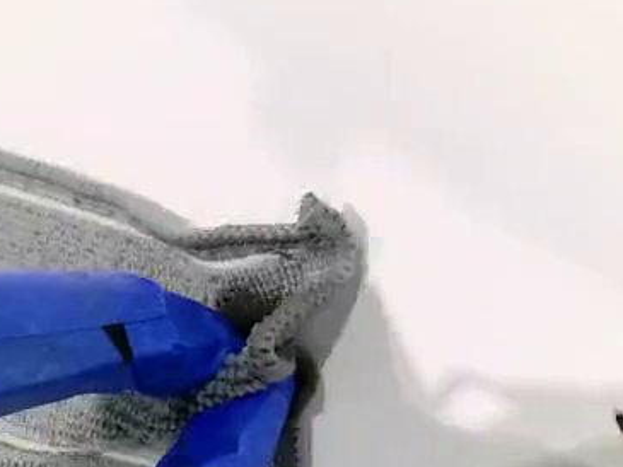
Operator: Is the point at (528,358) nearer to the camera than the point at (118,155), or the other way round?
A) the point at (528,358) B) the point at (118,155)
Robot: A
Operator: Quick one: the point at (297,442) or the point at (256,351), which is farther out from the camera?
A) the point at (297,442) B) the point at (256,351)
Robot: A
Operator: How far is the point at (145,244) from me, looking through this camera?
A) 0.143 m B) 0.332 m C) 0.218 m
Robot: A
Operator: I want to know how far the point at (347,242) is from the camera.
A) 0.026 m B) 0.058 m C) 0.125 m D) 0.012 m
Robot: C
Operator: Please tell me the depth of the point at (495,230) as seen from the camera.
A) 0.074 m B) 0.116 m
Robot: B
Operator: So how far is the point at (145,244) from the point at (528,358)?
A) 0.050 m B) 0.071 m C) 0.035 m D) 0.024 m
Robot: B
